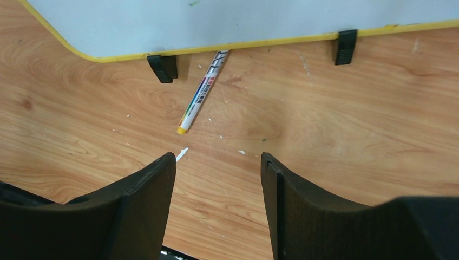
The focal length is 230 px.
Q1. Between the marker at (208, 81) and the whiteboard at (110, 28), which sits farther from the robot's fingertips?
A1. The whiteboard.

Q2. Relative to where the whiteboard at (110, 28) is in the frame, is the yellow cap at (181, 130) up or down?
A2. Down.

Q3. In the photo, does the yellow cap at (181, 130) lie right or left of the whiteboard at (110, 28)?
A3. Right.

Q4. Does forward motion of 1 in put the gripper's fingertips on the near side of the point level with the yellow cap at (181, 130)?
A4. Yes.

